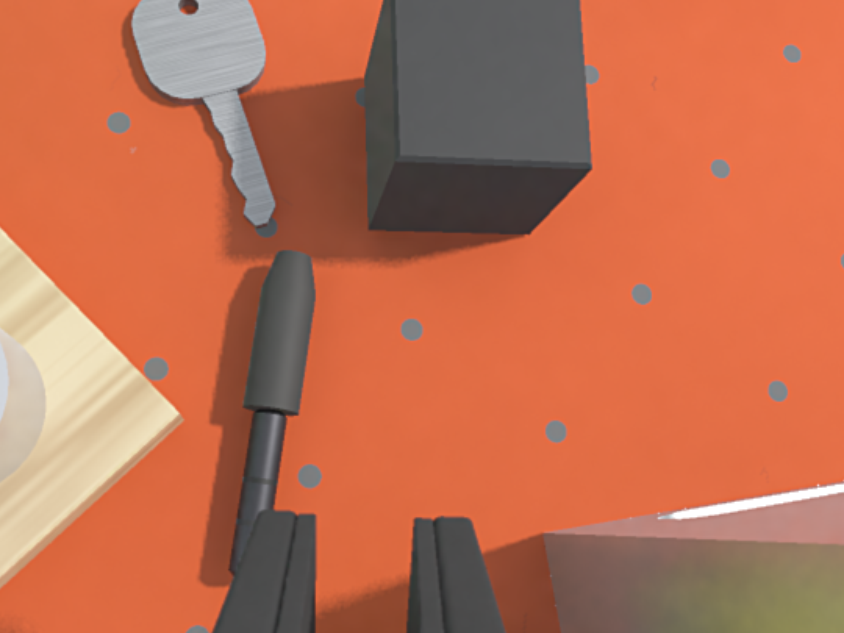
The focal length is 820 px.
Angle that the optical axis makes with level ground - 72°
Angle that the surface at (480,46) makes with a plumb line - 90°
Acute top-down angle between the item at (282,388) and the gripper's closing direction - 85°
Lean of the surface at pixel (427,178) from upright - 0°
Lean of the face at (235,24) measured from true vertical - 90°
